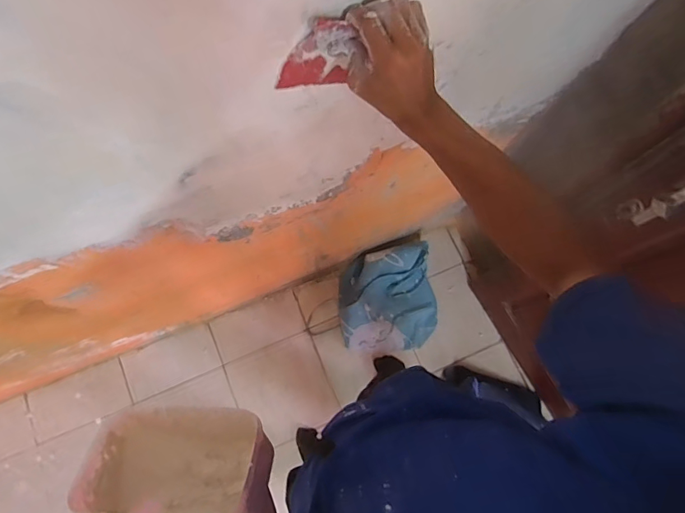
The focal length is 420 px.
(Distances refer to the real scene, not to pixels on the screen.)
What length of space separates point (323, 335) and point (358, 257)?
0.985 feet

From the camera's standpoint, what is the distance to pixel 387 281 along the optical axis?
1513 mm

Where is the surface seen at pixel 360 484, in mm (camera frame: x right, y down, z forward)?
(19, 237, 437)

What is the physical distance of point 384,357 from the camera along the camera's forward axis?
146.8 centimetres

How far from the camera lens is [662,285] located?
0.973 meters

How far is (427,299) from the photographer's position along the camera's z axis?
4.938 feet

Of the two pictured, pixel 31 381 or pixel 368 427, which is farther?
pixel 31 381

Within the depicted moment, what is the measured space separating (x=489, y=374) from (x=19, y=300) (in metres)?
1.337

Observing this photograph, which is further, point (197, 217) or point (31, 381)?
point (31, 381)

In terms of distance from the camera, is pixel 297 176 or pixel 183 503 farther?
pixel 297 176

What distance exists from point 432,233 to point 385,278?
0.275 metres

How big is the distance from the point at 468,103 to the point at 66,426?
153.7cm

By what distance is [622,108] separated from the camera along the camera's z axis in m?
0.817

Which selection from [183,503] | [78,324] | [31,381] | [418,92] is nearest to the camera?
[418,92]

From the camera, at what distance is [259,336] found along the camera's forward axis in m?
1.466

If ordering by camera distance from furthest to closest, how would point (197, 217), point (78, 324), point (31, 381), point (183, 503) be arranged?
point (31, 381) → point (78, 324) → point (197, 217) → point (183, 503)

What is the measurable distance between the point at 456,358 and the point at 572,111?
35.44 inches

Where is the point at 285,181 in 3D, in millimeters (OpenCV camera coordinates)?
(-94, -124, 700)

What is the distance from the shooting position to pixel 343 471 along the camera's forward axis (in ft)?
1.544

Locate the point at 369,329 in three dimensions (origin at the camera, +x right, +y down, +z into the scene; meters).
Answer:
(0.093, 0.249, 1.445)

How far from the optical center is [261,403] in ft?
4.697

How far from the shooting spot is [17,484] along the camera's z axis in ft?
4.359

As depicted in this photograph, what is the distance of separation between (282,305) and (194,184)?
36.85 inches
